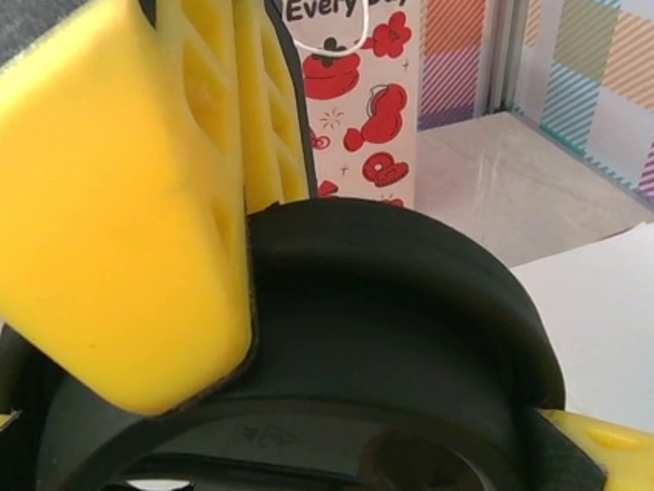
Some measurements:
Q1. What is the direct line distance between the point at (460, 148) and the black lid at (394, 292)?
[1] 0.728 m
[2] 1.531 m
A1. [1]

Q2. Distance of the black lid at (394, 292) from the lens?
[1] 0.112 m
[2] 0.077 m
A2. [2]

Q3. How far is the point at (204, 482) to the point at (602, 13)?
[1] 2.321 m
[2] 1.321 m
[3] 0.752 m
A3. [3]

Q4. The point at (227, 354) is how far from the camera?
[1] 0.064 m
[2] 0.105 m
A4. [1]

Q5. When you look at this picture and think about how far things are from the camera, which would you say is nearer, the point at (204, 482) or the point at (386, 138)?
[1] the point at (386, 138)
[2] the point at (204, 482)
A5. [2]

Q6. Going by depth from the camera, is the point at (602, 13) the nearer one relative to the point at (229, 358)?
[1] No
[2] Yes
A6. [1]

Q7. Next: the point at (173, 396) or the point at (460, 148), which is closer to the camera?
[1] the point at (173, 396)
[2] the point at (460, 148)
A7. [1]

